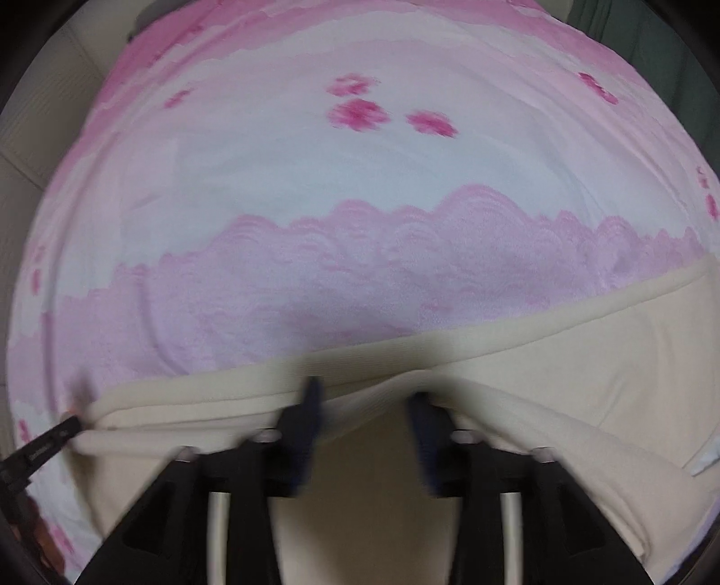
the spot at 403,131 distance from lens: 16 centimeters
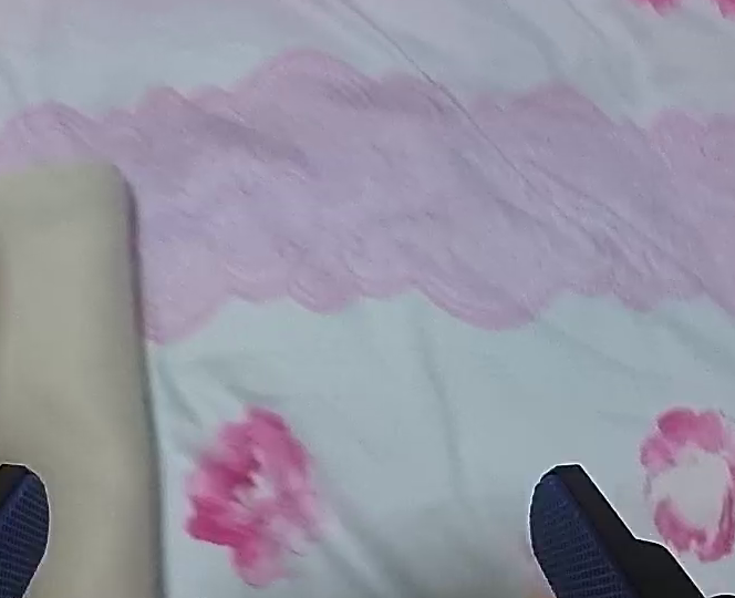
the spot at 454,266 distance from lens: 29 centimeters
